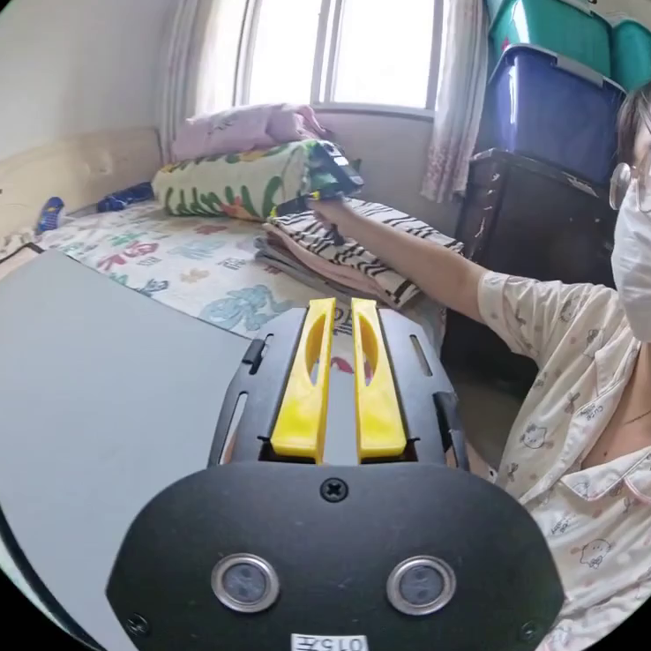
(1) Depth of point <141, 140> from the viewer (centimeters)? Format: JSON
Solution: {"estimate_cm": 170.4}
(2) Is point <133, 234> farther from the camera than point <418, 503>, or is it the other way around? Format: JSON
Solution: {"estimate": "point <133, 234>"}
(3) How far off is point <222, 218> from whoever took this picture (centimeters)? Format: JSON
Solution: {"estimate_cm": 113.4}
